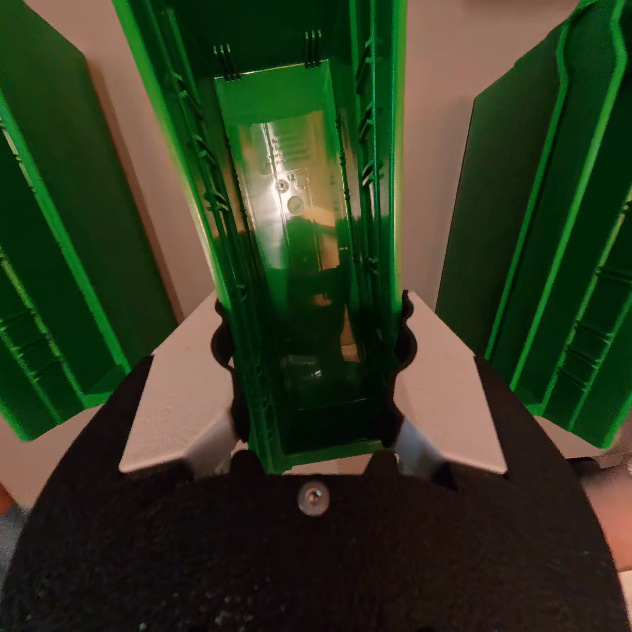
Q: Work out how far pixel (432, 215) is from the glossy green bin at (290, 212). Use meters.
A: About 0.149 m
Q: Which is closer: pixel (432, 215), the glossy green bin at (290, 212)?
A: The glossy green bin at (290, 212)
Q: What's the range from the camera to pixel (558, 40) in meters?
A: About 0.140 m
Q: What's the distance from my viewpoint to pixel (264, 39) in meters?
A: About 0.150 m
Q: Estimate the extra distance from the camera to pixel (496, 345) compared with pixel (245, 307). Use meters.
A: About 0.052 m
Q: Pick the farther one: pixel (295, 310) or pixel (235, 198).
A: Pixel (295, 310)
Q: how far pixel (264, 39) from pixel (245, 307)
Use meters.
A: About 0.153 m
